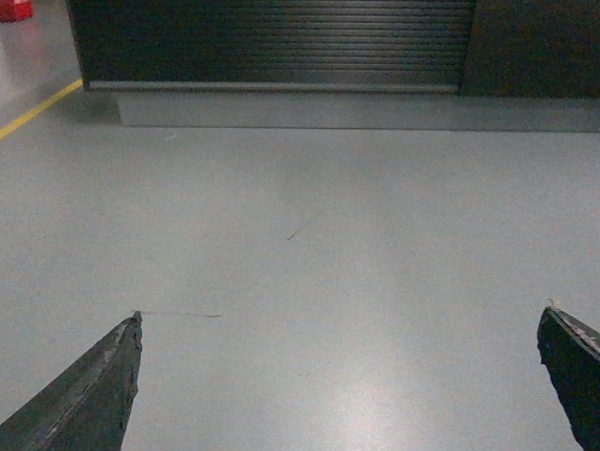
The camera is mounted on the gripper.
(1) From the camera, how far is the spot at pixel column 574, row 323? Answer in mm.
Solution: 90 millimetres.
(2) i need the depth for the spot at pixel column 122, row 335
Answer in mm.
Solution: 91 millimetres.
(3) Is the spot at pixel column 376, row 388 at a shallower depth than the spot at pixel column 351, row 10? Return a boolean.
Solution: True
